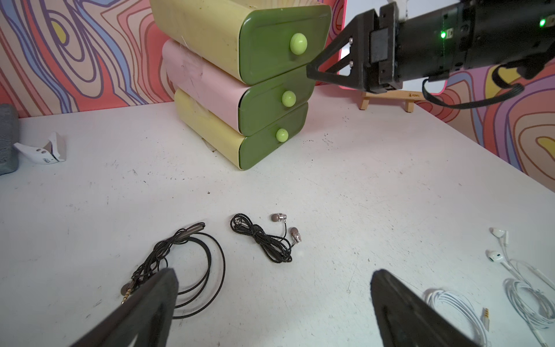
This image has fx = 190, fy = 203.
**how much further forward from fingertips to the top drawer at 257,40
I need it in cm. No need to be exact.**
20 centimetres

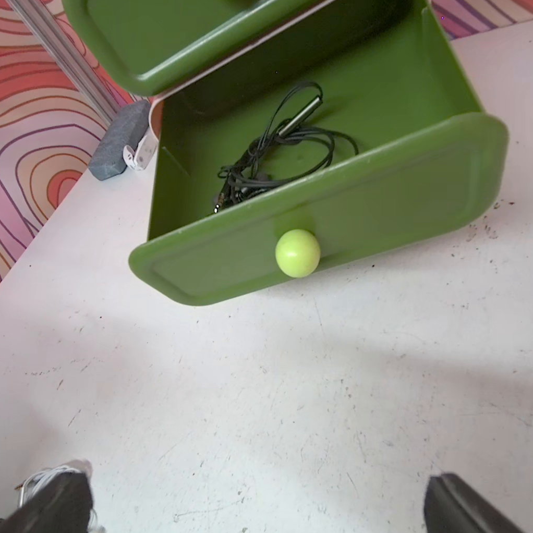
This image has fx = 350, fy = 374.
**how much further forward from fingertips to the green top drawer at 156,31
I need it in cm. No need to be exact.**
21 centimetres

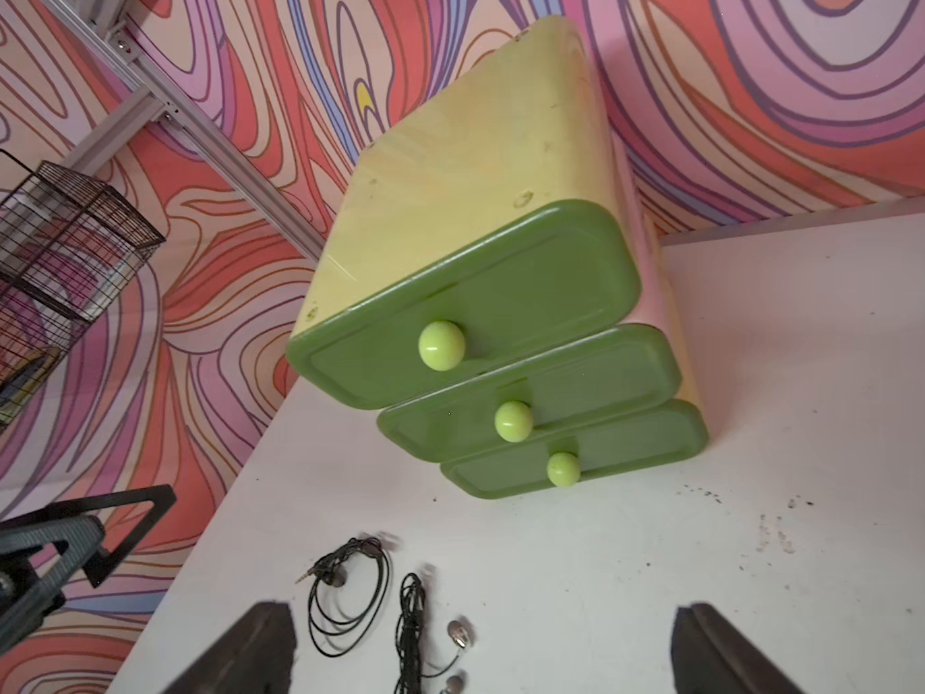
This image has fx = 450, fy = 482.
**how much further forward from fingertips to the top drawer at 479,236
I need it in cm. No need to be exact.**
15 centimetres

